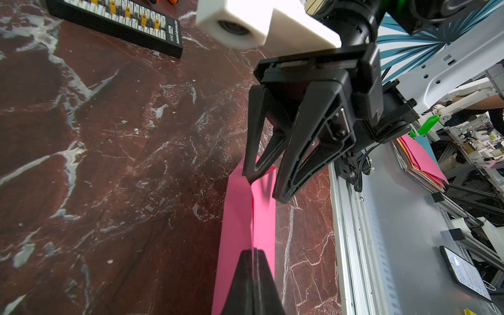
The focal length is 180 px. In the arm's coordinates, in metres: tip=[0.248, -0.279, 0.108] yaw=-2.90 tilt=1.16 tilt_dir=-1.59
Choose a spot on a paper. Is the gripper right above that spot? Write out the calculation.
Paper: at (252, 214)
Spot straight below the gripper: (198, 271)
Offset right in the picture: about -0.001 m
Offset up in the picture: about 0.020 m
Picture right, in the arm's axes = (cos(yaw), sin(yaw)) = (cos(-2.90), sin(-2.90)) = (-0.971, -0.239)
Picture up, in the arm's axes = (-sin(yaw), cos(yaw)) = (0.239, -0.971)
Move = offset right * picture right + offset up * picture up = -0.001 * (-0.971, -0.239) + 0.020 * (0.239, -0.971) = (0.006, -0.019) m
Target = tip + move = (0.248, -0.279) + (0.006, -0.019) = (0.254, -0.298) m
Length of the move = sqrt(0.006^2 + (-0.019)^2) = 0.01992 m
Lined up (within 0.02 m)? 0.01992 < 0.02, so yes
